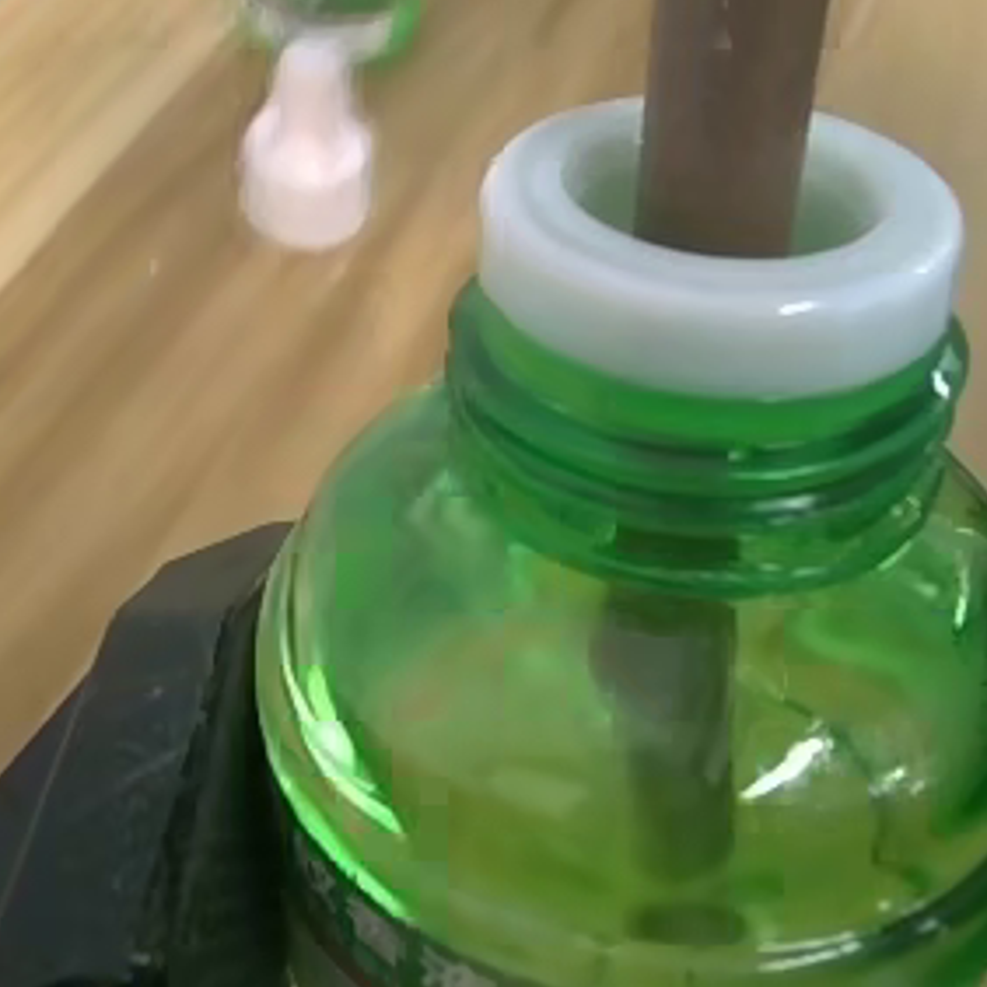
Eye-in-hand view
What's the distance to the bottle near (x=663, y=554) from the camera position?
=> 6.3 cm
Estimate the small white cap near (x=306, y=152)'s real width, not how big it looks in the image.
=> 2.8 cm
